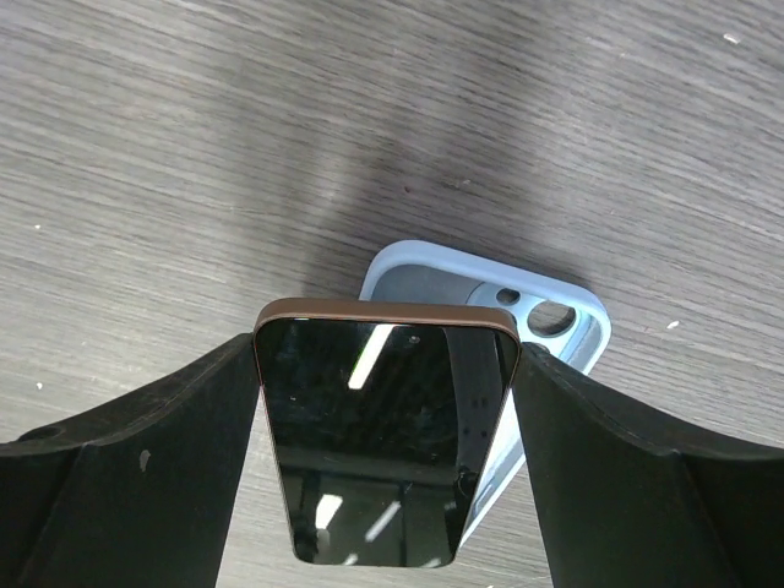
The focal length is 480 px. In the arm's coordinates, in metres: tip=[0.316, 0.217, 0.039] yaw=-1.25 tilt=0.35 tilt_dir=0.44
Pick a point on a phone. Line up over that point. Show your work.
Phone: at (385, 395)
Going straight down, the gripper lands at: (384, 351)
Gap right in the image: about 0.001 m
Gap up in the image: about -0.004 m
Image right, in the arm's axes = (cos(yaw), sin(yaw)) = (cos(-1.25), sin(-1.25)) = (0.315, -0.949)
Image up, in the arm's axes = (-sin(yaw), cos(yaw)) = (0.949, 0.315)
Move = gap right * image right + gap up * image up = 0.001 * (0.315, -0.949) + (-0.004) * (0.949, 0.315) = (-0.003, -0.002) m
Goal = tip + move = (0.316, 0.217) + (-0.003, -0.002) = (0.313, 0.215) m
Distance to move = sqrt((-0.003)^2 + (-0.002)^2) = 0.004 m
Lined up before moving (within 0.02 m)? 0.004 < 0.02, so yes
